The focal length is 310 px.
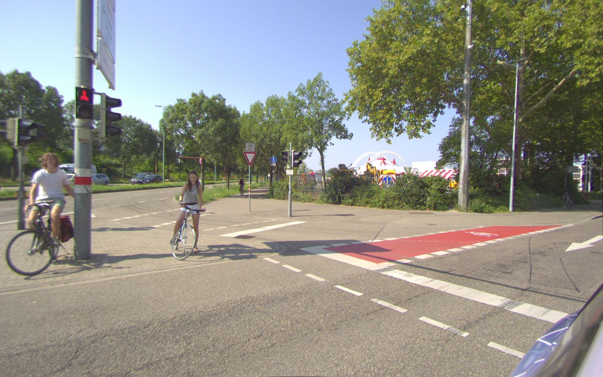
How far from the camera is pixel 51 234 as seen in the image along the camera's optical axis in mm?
5258

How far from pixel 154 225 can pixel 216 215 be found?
13.0 feet

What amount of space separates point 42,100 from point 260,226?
1557 inches

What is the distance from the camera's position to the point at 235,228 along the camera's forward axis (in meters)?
10.3

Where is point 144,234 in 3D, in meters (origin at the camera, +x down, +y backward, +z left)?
(1.35, -8.85, 4.34)

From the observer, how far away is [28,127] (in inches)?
358

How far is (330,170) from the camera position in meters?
22.8

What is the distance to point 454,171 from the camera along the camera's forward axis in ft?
68.2

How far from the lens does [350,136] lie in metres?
20.6

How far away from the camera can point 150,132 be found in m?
60.8

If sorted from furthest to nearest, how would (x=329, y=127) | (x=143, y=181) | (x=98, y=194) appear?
(x=143, y=181) → (x=98, y=194) → (x=329, y=127)

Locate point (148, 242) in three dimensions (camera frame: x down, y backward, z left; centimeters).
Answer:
(135, -770, 368)

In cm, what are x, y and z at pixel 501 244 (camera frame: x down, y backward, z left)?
(153, -833, -546)

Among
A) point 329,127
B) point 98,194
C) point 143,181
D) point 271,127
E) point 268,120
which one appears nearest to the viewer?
point 329,127

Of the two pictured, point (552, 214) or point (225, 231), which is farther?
point (552, 214)

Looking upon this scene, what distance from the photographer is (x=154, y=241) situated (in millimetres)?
7803

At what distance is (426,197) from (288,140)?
9.47 m

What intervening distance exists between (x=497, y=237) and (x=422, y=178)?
9.30m

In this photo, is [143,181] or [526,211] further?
[143,181]

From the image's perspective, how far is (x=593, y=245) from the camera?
831cm

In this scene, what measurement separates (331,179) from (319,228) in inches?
488

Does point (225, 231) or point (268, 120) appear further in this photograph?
point (268, 120)

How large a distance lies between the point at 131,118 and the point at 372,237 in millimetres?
59939
